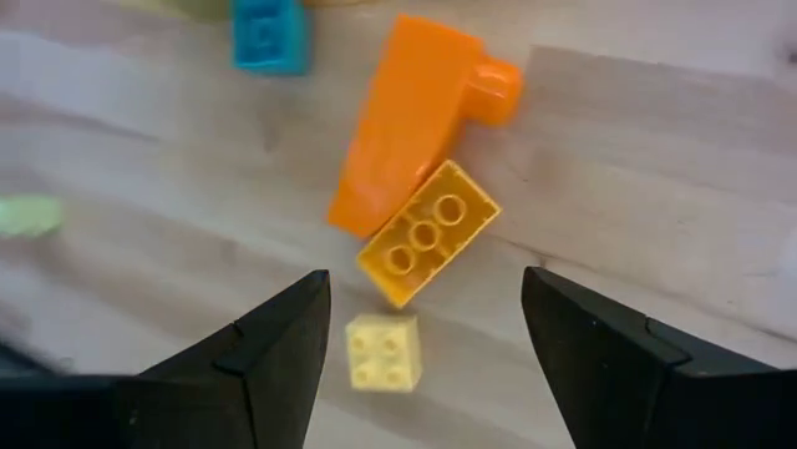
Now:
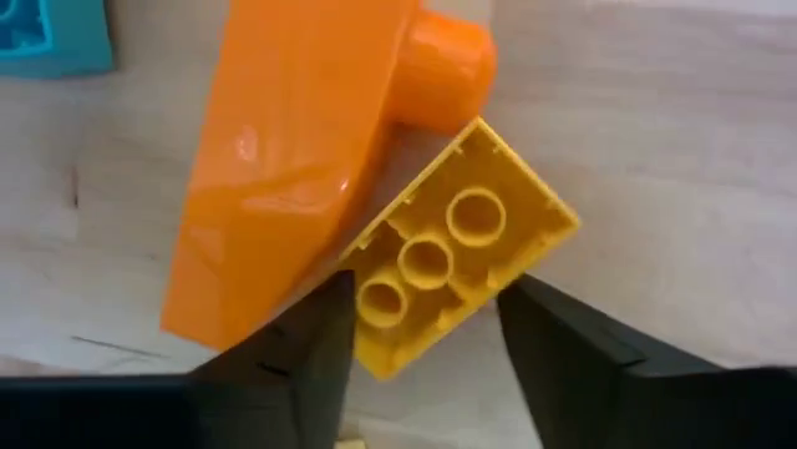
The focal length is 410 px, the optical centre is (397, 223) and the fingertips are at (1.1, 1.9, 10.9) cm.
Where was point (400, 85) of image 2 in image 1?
[468, 98]
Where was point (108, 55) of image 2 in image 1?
[305, 65]
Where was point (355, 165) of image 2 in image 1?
[434, 150]
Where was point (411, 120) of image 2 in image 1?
[475, 118]
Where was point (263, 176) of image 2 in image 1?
[378, 165]
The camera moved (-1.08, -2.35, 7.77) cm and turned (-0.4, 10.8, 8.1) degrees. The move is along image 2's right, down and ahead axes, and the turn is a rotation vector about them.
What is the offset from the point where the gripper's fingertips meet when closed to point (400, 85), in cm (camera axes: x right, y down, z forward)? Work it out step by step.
Match in image 1: (468, 98)
Lens distortion: small
Corrected for the turn = (468, 98) rotated by (0.4, -10.8, -8.1) degrees = (372, 93)
Parallax in x = 372 - 400 = -28 px
Pixels from centre = 372 - 397 = -25 px
Depth = (focal length * move right - pixels from centre * move ahead) / parallax = (410 * (-1.08) - (-25) * 7.77) / (-28) = (-442.8 - (-194.25)) / (-28) = -248.55 / (-28) = 8.9 cm
Right of the camera = (x - centre x) * depth / focal length = (400 - 397) * 8.9 / 410 = 0.1 cm
Down from the camera = (y - centre y) * depth / focal length = (85 - 223) * 8.9 / 410 = -3.0 cm
From the fingertips = (right, down, depth) - fingertips = (0.1, -3.0, 8.9) - (1.1, 1.9, 10.9) = (-1.0, -4.9, -2.0) cm
Between the fingers? no
